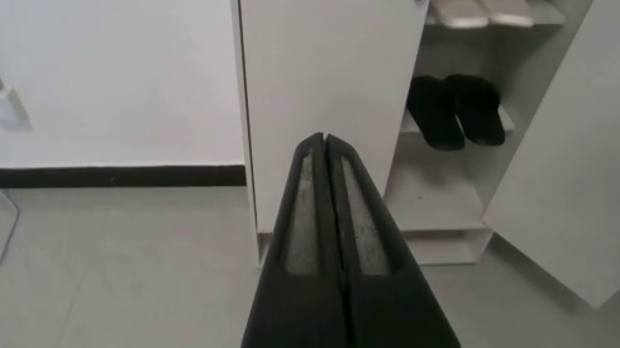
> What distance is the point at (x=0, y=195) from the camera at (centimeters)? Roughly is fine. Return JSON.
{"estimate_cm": 94}
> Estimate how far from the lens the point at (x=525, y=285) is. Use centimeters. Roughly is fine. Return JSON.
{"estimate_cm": 85}
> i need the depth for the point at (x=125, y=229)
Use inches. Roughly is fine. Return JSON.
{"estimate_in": 35}
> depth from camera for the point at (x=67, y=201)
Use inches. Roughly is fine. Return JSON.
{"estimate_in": 37}
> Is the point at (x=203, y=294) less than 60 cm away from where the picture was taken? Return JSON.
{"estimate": false}
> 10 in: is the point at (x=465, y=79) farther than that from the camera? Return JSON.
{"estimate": true}
